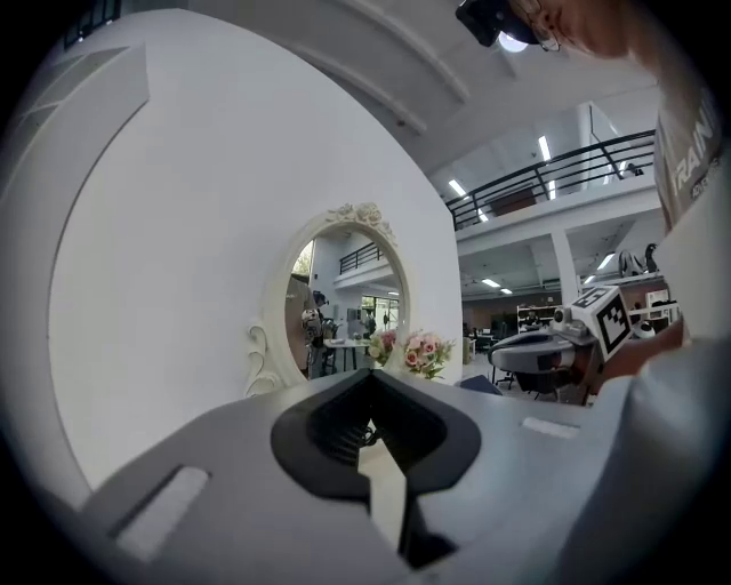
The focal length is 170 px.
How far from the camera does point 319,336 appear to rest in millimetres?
467

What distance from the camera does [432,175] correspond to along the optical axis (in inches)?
145.35

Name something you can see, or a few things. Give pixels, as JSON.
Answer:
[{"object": "mirror", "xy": [342, 303]}]

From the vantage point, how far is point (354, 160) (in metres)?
0.616

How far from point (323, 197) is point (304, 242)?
7.23 inches

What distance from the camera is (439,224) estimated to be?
102.4 cm

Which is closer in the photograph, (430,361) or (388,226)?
(430,361)

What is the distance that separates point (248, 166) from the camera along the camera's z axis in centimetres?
38.4

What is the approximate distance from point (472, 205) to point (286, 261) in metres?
3.674

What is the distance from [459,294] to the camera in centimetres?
108.8

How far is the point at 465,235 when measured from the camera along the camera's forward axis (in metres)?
2.672

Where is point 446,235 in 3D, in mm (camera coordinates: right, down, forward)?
(534, -366, 1070)

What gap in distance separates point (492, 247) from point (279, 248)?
3.022 m

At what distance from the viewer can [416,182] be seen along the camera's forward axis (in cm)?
93.6

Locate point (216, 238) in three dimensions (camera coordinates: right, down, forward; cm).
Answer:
(-36.9, -12.8, 33.5)

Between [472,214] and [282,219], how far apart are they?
3.547 m

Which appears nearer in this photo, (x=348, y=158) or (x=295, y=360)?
(x=295, y=360)

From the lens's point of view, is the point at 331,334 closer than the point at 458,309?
Yes
